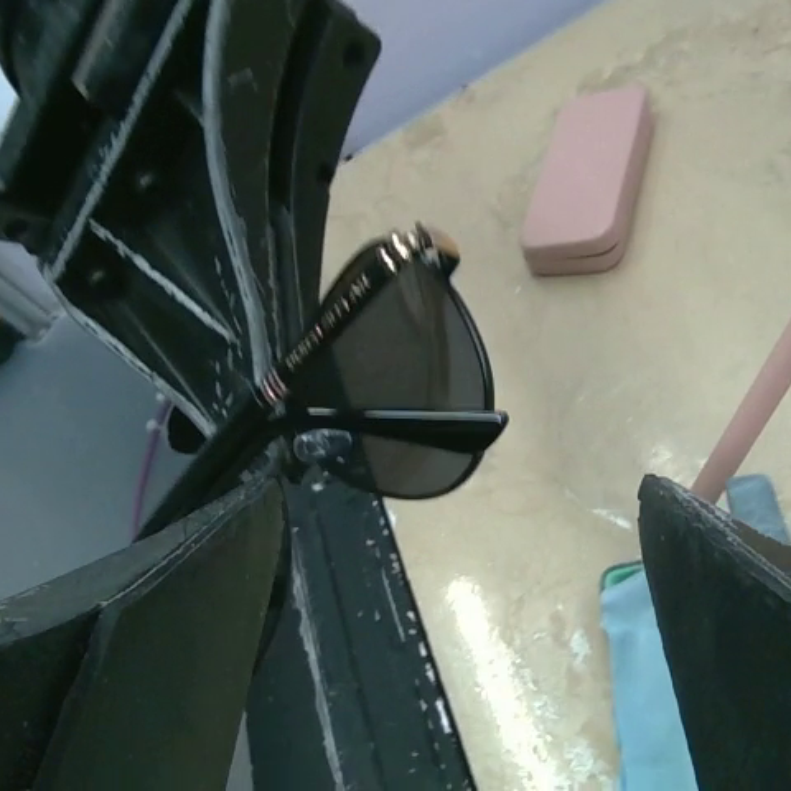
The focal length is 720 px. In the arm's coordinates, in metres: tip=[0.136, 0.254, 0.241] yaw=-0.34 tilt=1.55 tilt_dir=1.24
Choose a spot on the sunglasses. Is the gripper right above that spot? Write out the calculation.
Sunglasses: at (409, 379)
Where the gripper would land: (452, 532)
Offset right in the image: about 0.007 m (measured in the arm's xy plane; from this camera angle, the point appears left of the landing spot)
Offset up in the image: about 0.010 m
Image right, in the arm's axes = (cos(yaw), sin(yaw)) = (cos(-0.34), sin(-0.34)) = (0.943, -0.333)
Image up, in the arm's axes = (-sin(yaw), cos(yaw)) = (0.333, 0.943)
Move = offset right * image right + offset up * image up = 0.007 * (0.943, -0.333) + 0.010 * (0.333, 0.943) = (0.010, 0.007) m
Target = tip + move = (0.136, 0.254) + (0.010, 0.007) = (0.146, 0.261) m
Length of the move = sqrt(0.010^2 + 0.007^2) = 0.012 m
Lined up (within 0.02 m)? 0.012 < 0.02, so yes
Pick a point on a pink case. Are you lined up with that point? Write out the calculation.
Pink case: at (589, 178)
Where the gripper would land: (452, 532)
Offset right in the image: about 0.029 m
Offset up in the image: about 0.371 m
Image right, in the arm's axes = (cos(yaw), sin(yaw)) = (cos(-0.34), sin(-0.34)) = (0.943, -0.333)
Image up, in the arm's axes = (-sin(yaw), cos(yaw)) = (0.333, 0.943)
Move = offset right * image right + offset up * image up = 0.029 * (0.943, -0.333) + 0.371 * (0.333, 0.943) = (0.151, 0.340) m
Target = tip + move = (0.136, 0.254) + (0.151, 0.340) = (0.287, 0.594) m
Length of the move = sqrt(0.151^2 + 0.340^2) = 0.372 m
Lined up (within 0.02 m)? 0.372 >= 0.02, so no
